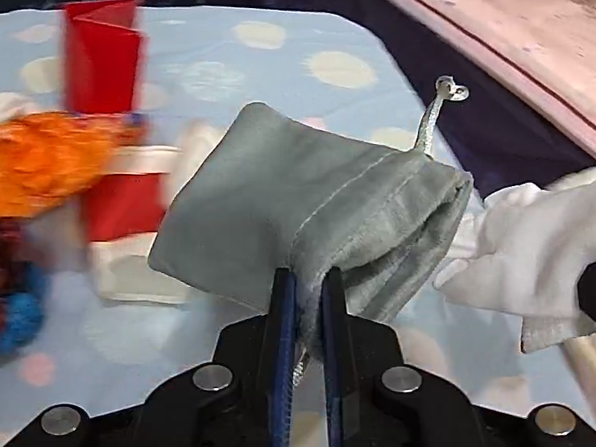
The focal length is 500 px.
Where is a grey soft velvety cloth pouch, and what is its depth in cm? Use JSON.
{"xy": [306, 201], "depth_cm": 13.2}
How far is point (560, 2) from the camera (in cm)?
65.0
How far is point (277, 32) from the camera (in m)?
0.466
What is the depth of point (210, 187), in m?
0.146
